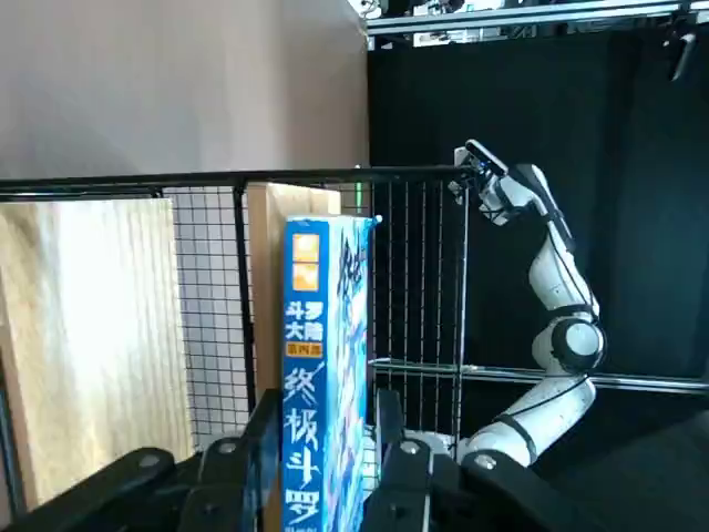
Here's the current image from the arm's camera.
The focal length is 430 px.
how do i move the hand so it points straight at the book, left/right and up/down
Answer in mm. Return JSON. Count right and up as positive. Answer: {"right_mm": -2, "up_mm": 57}
